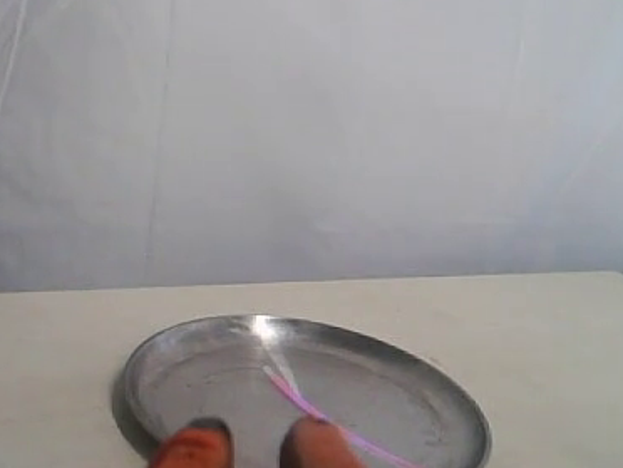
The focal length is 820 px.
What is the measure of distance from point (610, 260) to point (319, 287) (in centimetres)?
55.7

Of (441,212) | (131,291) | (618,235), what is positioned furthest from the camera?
(618,235)

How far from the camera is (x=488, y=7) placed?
37.32 inches

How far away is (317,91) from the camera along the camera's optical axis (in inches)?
34.84

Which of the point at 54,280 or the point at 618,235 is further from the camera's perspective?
the point at 618,235

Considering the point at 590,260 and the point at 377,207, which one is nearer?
the point at 377,207

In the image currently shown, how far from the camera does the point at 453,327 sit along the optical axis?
792 millimetres

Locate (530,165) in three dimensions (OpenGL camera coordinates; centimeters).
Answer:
(27.4, 8.6, -106.8)

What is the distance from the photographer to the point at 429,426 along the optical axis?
1.929ft

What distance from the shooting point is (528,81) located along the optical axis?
1.015 m

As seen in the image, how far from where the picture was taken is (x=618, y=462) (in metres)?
0.600

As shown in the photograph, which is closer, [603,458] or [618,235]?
[603,458]

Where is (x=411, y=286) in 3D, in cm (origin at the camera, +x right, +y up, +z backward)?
(10.6, -5.6, -88.7)

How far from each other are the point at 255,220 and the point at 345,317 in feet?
0.630

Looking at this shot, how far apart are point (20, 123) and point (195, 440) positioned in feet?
2.329

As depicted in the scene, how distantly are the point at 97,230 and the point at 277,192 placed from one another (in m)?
0.201

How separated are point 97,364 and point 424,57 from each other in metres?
0.531

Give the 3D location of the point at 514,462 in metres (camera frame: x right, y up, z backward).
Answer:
(0.138, -0.156, -0.572)

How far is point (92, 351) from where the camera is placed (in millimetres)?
607

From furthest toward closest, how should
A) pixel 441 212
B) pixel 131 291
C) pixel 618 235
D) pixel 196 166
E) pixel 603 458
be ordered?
pixel 618 235
pixel 441 212
pixel 196 166
pixel 131 291
pixel 603 458

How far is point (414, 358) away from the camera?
2.165 feet

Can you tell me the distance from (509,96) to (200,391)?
604 mm

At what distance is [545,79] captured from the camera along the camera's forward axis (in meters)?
1.025
